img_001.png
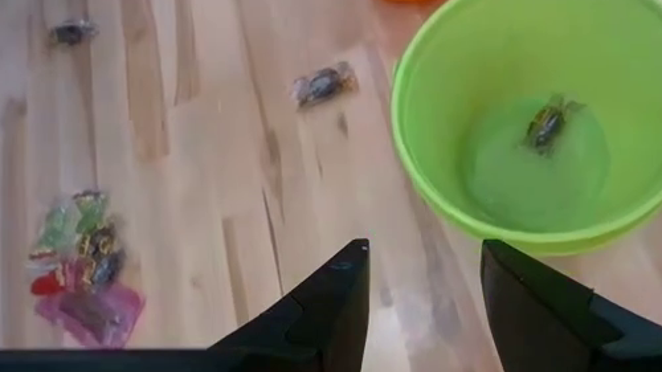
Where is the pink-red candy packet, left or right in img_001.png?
left
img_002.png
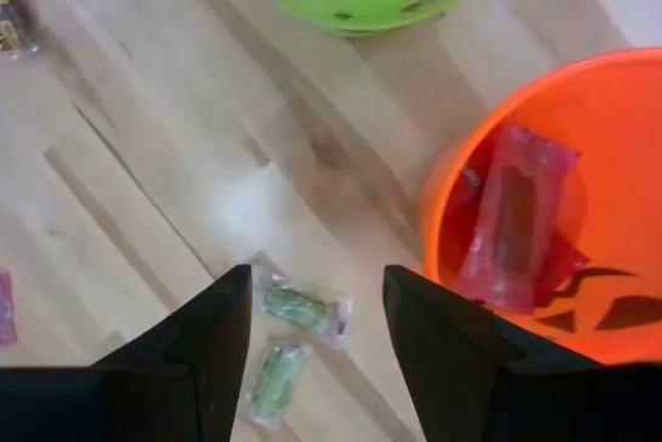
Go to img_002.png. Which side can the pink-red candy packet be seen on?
right
